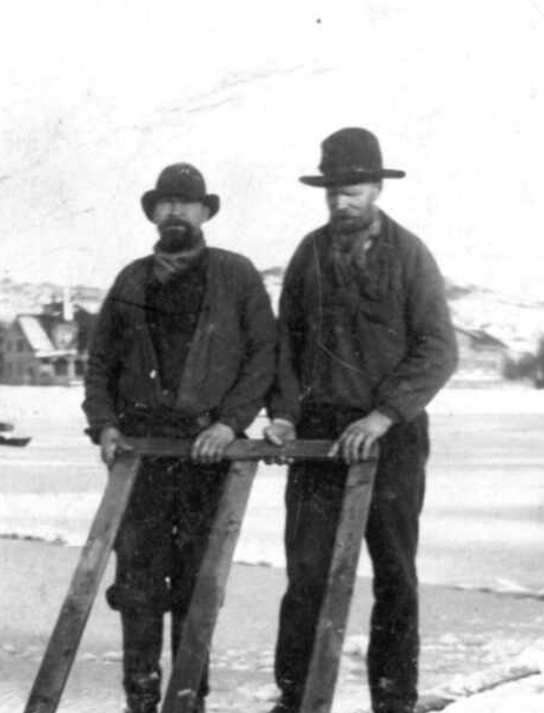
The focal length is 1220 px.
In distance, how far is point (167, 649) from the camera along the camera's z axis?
4.42 m

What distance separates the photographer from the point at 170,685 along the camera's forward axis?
2816 millimetres

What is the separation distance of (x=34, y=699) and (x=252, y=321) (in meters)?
1.23

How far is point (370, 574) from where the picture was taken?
5.74 metres

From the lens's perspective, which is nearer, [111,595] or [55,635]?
[55,635]

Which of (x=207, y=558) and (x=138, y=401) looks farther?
(x=138, y=401)

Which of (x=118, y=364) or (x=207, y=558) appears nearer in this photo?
(x=207, y=558)

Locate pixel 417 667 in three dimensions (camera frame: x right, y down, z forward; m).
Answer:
(0.40, 0.86, 3.39)

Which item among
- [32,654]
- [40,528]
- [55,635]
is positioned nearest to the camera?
[55,635]

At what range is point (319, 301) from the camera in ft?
11.4

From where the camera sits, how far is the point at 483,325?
13.4 feet

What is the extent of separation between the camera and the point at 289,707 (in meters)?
3.44

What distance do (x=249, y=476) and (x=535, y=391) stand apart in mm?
1586

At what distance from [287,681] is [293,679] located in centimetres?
2

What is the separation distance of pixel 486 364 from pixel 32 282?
1.54 metres

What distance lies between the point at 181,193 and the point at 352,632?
1.99 meters

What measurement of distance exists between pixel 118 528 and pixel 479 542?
128 inches

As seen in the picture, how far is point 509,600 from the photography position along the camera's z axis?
511 cm

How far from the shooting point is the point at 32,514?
658 cm

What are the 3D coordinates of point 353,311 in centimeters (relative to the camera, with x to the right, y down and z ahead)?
(23, -12, 345)

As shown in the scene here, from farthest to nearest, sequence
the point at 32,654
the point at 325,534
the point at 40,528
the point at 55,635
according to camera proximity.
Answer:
the point at 40,528, the point at 32,654, the point at 325,534, the point at 55,635

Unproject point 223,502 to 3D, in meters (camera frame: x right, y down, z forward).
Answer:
(-0.12, 0.36, 3.03)

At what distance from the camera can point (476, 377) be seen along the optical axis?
164 inches
